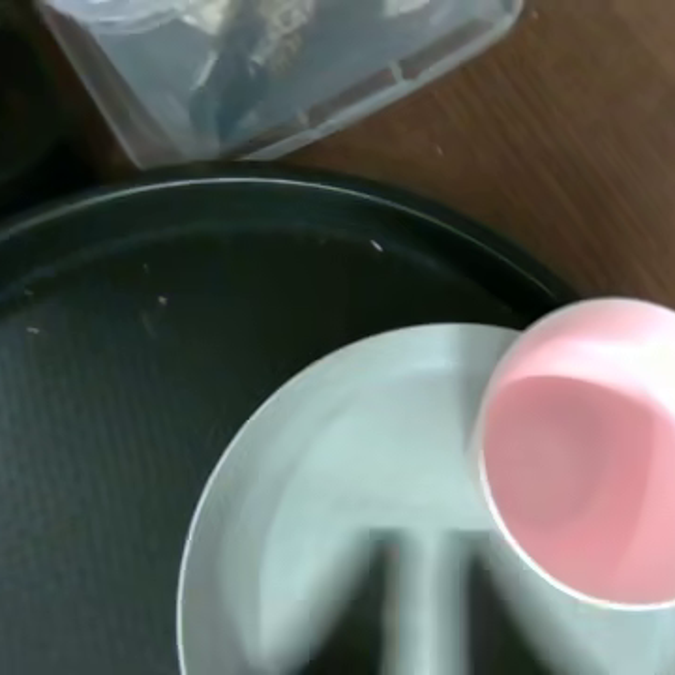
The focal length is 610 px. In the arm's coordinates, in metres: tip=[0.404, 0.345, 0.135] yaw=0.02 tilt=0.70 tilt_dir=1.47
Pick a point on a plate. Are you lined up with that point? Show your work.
Plate: at (344, 475)
Going straight down, the gripper lands at: (389, 526)
Offset right in the image ~ -0.018 m
Offset up in the image ~ 0.018 m
Image right, in the arm's axes = (cos(yaw), sin(yaw)) = (cos(0.02), sin(0.02)) = (1.000, 0.020)
Image up, in the arm's axes = (-sin(yaw), cos(yaw)) = (-0.020, 1.000)
Move = offset right * image right + offset up * image up = -0.018 * (1.000, 0.020) + 0.018 * (-0.020, 1.000) = (-0.018, 0.018) m
New position = tip + move = (0.404, 0.345) + (-0.018, 0.018) = (0.386, 0.363) m
Length of the move = sqrt((-0.018)**2 + 0.018**2) = 0.025 m
Lined up (within 0.02 m)? 0.025 >= 0.02, so no
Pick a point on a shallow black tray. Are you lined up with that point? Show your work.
Shallow black tray: at (57, 368)
Going straight down, the gripper lands at: (389, 526)
Offset right in the image ~ -0.128 m
Offset up in the image ~ 0.057 m
Image right, in the arm's axes = (cos(yaw), sin(yaw)) = (cos(0.02), sin(0.02)) = (1.000, 0.020)
Image up, in the arm's axes = (-sin(yaw), cos(yaw)) = (-0.020, 1.000)
Move = offset right * image right + offset up * image up = -0.128 * (1.000, 0.020) + 0.057 * (-0.020, 1.000) = (-0.129, 0.054) m
New position = tip + move = (0.404, 0.345) + (-0.129, 0.054) = (0.275, 0.399) m
Length of the move = sqrt((-0.129)**2 + 0.054**2) = 0.140 m
Lined up (within 0.02 m)? 0.140 >= 0.02, so no
